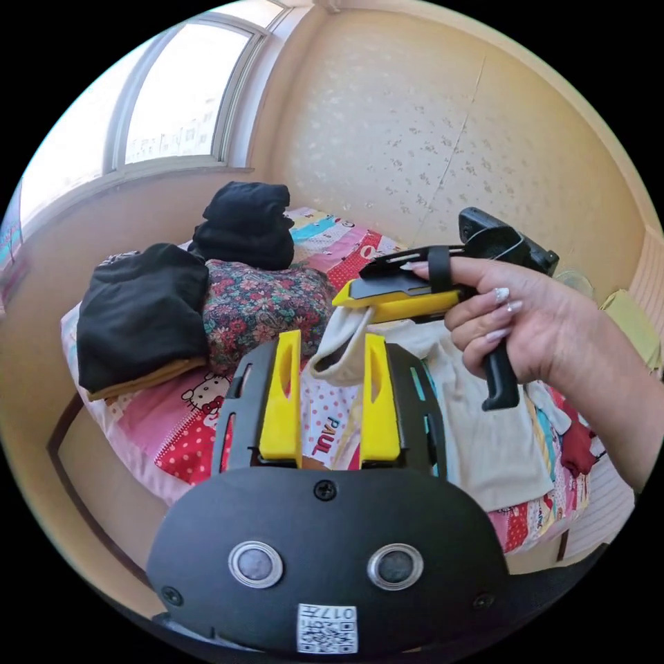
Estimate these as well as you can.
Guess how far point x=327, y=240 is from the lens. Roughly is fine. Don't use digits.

One hundred four centimetres.

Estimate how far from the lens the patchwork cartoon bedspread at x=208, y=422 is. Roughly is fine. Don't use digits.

Twenty-seven centimetres.

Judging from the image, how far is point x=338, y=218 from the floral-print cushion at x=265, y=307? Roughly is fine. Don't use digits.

One hundred forty-three centimetres.

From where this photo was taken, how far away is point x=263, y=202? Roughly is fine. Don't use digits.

Fifty-three centimetres.

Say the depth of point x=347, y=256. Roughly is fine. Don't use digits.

Ninety-three centimetres.

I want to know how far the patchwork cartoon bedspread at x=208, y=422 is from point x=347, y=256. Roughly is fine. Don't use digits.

Ninety-one centimetres.

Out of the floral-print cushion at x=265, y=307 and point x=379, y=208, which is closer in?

The floral-print cushion at x=265, y=307.

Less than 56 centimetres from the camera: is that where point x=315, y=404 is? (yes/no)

Yes.

